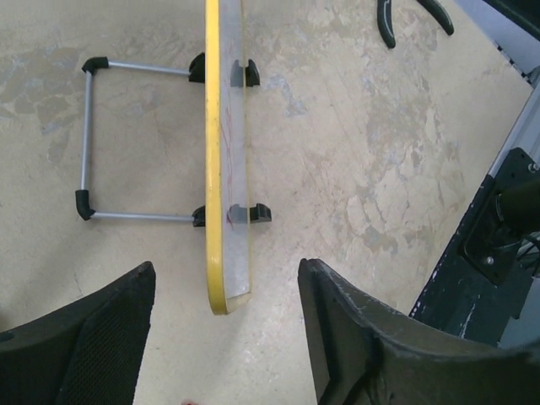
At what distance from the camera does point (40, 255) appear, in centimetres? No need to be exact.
I'd say 28 centimetres.
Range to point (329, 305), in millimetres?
It's roughly 114 millimetres from the lens.
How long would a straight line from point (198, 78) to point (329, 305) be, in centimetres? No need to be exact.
My estimate is 31 centimetres.
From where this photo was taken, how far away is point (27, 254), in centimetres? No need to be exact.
Roughly 28 centimetres.
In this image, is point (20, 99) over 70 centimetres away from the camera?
no
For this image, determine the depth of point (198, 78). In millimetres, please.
Close to 367 millimetres.
